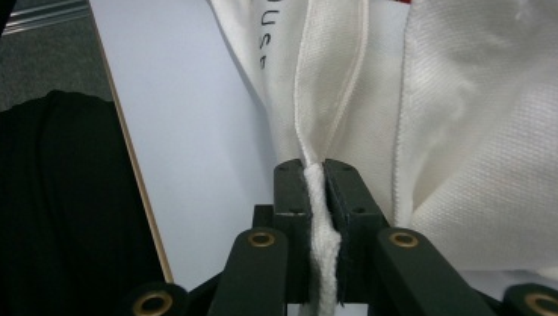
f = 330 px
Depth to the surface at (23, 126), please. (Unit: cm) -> approximately 26.7 cm
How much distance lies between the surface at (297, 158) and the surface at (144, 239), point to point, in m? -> approximately 0.162 m
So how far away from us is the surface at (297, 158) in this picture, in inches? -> approximately 4.8 in
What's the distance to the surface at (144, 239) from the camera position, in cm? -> approximately 23.4 cm
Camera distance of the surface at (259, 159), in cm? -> approximately 15.4 cm
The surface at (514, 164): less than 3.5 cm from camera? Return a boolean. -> false
